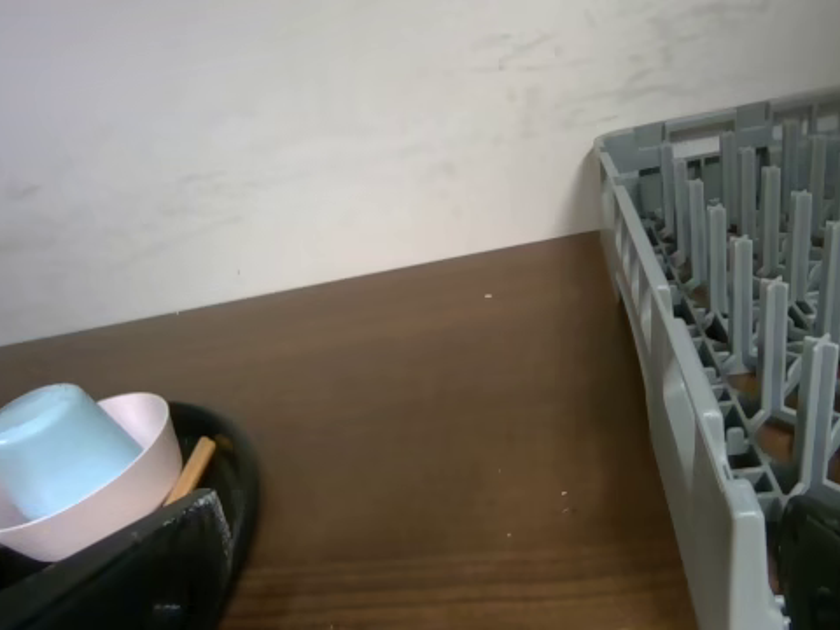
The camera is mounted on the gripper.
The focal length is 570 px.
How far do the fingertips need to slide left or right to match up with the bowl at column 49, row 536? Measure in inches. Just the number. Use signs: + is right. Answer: -9.8
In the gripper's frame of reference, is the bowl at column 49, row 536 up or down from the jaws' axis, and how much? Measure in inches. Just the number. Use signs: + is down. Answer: 6.8
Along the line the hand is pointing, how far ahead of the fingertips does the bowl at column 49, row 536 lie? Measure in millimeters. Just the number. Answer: 160
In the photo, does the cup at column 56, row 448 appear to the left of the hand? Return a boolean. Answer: true
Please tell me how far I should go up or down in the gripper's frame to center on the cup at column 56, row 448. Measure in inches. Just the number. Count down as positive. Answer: 5.2
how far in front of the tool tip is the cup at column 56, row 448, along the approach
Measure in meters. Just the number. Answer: 0.186
